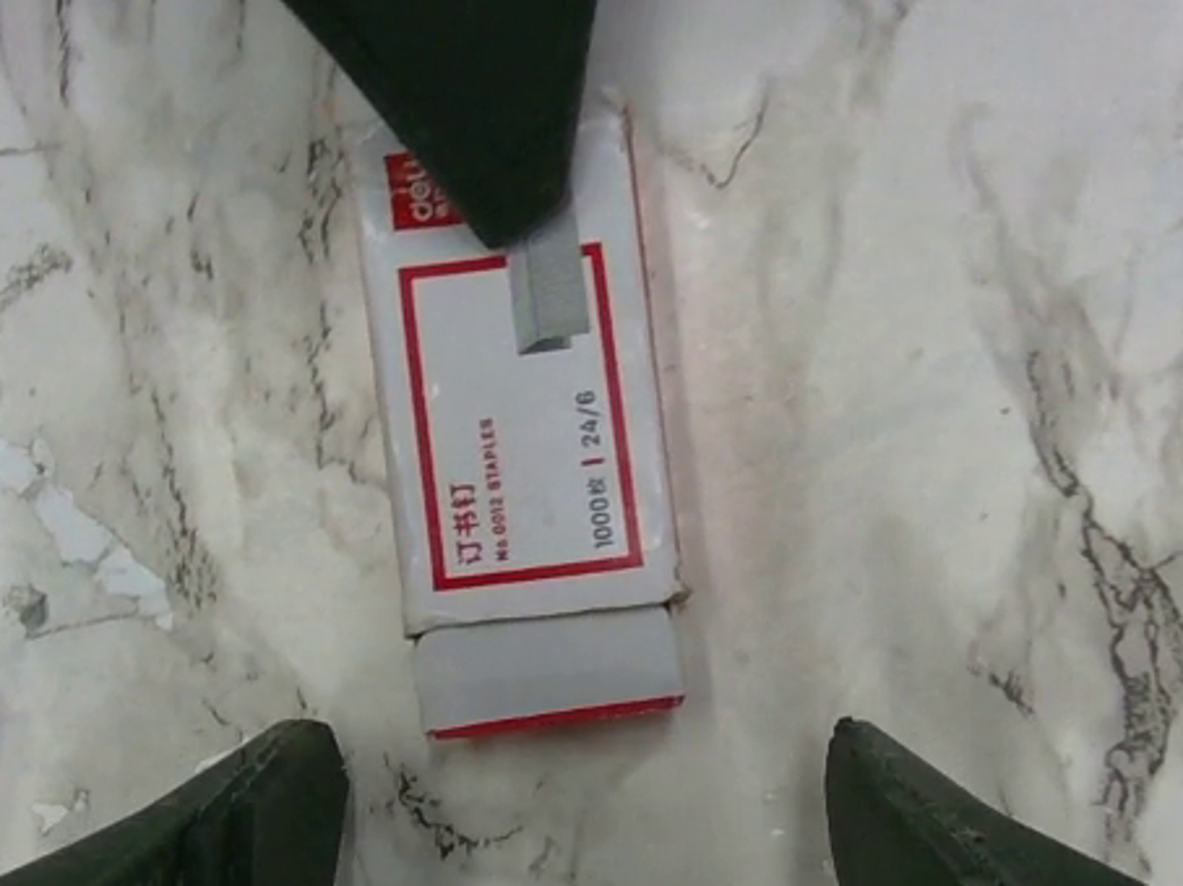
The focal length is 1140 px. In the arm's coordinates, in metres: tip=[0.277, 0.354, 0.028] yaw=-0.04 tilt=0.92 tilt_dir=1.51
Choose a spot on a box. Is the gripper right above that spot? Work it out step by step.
Box: at (532, 501)
Going straight down, the gripper lands at: (580, 738)
Offset right in the image ≈ -0.005 m
Offset up in the image ≈ 0.032 m
Image right, in the arm's axes = (cos(yaw), sin(yaw)) = (cos(-0.04), sin(-0.04)) = (0.999, -0.040)
Image up, in the arm's axes = (-sin(yaw), cos(yaw)) = (0.040, 0.999)
Move = offset right · image right + offset up · image up = -0.005 · (0.999, -0.040) + 0.032 · (0.040, 0.999) = (-0.004, 0.032) m
New position = tip + move = (0.277, 0.354) + (-0.004, 0.032) = (0.273, 0.386) m
Distance to move = √((-0.004)² + 0.032²) = 0.032 m
Lined up (within 0.02 m)? 0.032 ≥ 0.02, so no
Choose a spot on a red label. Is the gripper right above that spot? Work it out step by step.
Red label: at (423, 209)
Going straight down, the gripper lands at: (580, 738)
Offset right in the image ≈ -0.020 m
Offset up in the image ≈ 0.070 m
Image right, in the arm's axes = (cos(yaw), sin(yaw)) = (cos(-0.04), sin(-0.04)) = (0.999, -0.040)
Image up, in the arm's axes = (-sin(yaw), cos(yaw)) = (0.040, 0.999)
Move = offset right · image right + offset up · image up = -0.020 · (0.999, -0.040) + 0.070 · (0.040, 0.999) = (-0.017, 0.071) m
New position = tip + move = (0.277, 0.354) + (-0.017, 0.071) = (0.260, 0.425) m
Distance to move = √((-0.017)² + 0.071²) = 0.073 m
Lined up (within 0.02 m)? 0.073 ≥ 0.02, so no
